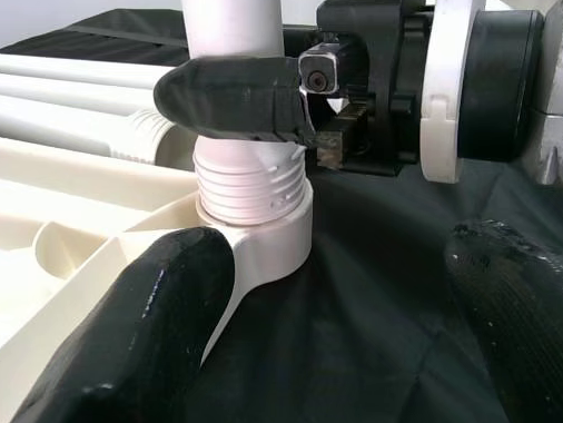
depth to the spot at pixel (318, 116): 13.2 cm
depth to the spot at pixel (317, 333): 19.6 cm
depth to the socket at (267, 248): 21.1 cm
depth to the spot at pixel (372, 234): 24.5 cm
